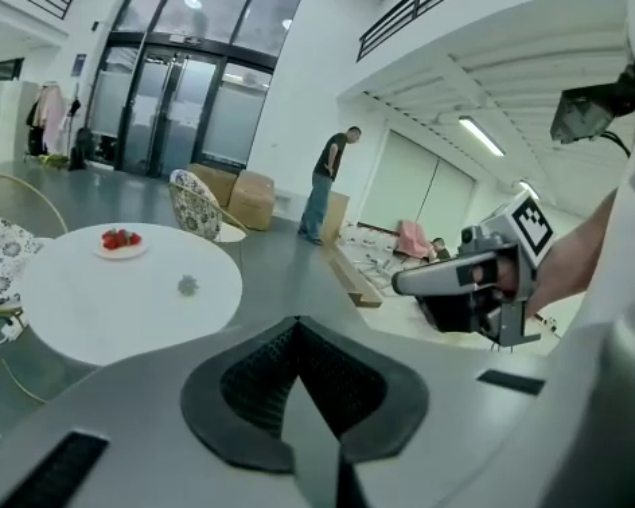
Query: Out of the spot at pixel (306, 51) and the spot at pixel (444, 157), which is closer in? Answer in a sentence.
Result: Between the spot at pixel (306, 51) and the spot at pixel (444, 157), the lens is nearest to the spot at pixel (306, 51).
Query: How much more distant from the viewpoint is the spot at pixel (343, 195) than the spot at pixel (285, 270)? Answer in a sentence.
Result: In this image, the spot at pixel (343, 195) is behind the spot at pixel (285, 270) by roughly 173 centimeters.
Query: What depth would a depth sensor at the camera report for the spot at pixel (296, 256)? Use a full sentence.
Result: The distance from the camera to the spot at pixel (296, 256) comes out to 242 centimeters.
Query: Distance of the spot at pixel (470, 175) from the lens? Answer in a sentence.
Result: In this image, the depth of the spot at pixel (470, 175) is roughly 460 centimeters.
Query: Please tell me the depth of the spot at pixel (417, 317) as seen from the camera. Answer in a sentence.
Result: The range from the camera to the spot at pixel (417, 317) is 259 centimeters.
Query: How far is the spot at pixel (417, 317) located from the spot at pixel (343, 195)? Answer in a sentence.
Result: As the crow flies, the spot at pixel (417, 317) to the spot at pixel (343, 195) is 241 centimeters.
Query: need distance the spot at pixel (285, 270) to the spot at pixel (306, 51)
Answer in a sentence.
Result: The distance from the spot at pixel (285, 270) to the spot at pixel (306, 51) is 357 centimeters.
